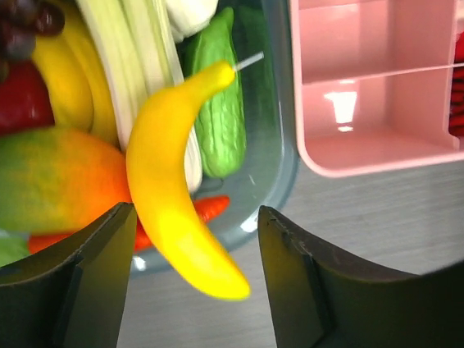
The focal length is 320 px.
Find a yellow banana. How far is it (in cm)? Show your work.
Position in the image: (56, 61)
Endpoints: (48, 89), (84, 75)
Apparent size = √((84 − 48)² + (89 − 75)²) = 39 px
True size ≈ 2.3 cm
Distance from the camera = focal length × true size / apparent size = 320 × 2.3 / 39 = 18.9 cm
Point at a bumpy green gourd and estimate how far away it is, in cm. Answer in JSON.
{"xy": [220, 124], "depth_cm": 24.5}
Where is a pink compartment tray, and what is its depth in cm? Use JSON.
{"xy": [375, 43], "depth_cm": 27.8}
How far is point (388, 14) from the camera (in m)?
0.271
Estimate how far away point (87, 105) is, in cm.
20.8
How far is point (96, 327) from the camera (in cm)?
9.2
